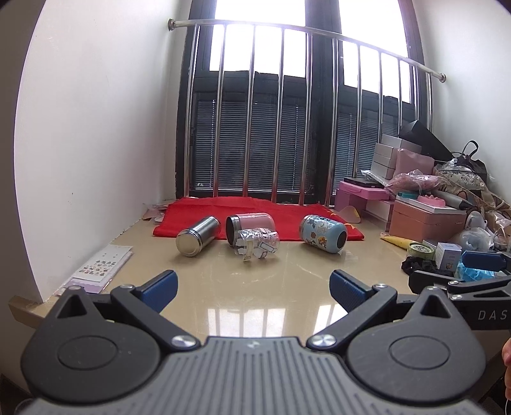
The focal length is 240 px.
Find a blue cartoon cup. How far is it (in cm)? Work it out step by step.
Position in the image: (325, 234)
Edge pixels: (317, 247), (328, 218)
Apparent size = sqrt((328 - 317)^2 + (247 - 218)^2) = 31 px
True size ≈ 7.9 cm
Depth = focal length * true size / apparent size = 240 * 7.9 / 31 = 61.2 cm
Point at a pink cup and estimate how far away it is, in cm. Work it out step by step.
Position in the image: (243, 221)
Edge pixels: (226, 233), (270, 216)
Apparent size = sqrt((270 - 226)^2 + (233 - 216)^2) = 47 px
True size ≈ 12.3 cm
Depth = focal length * true size / apparent size = 240 * 12.3 / 47 = 62.8 cm
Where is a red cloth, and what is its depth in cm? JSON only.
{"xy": [185, 212], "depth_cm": 77.9}
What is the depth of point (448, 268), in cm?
43.8
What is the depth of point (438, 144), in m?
0.808
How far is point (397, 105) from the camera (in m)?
1.028
